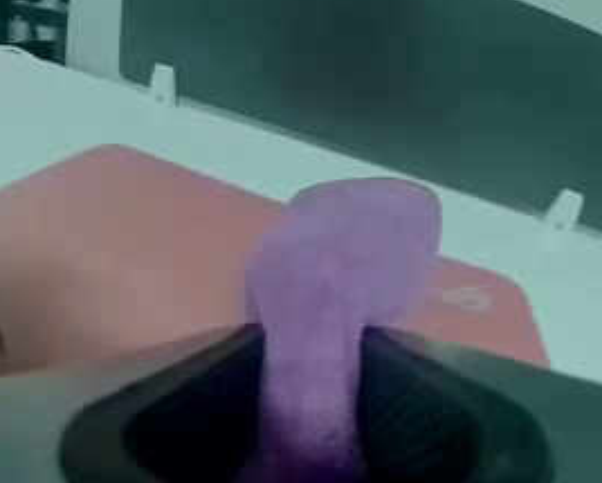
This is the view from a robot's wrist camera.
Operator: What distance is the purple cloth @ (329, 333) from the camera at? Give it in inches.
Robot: 4.0
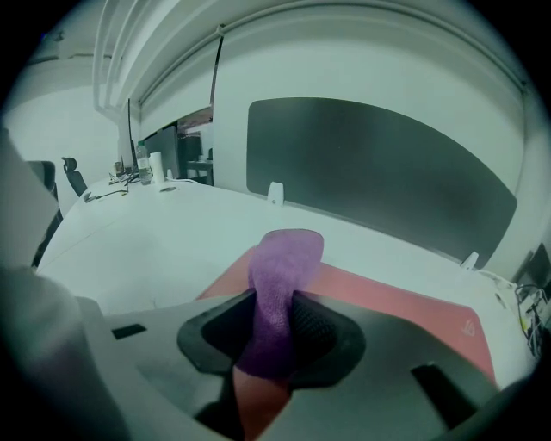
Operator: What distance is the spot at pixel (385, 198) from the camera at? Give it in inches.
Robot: 8.5
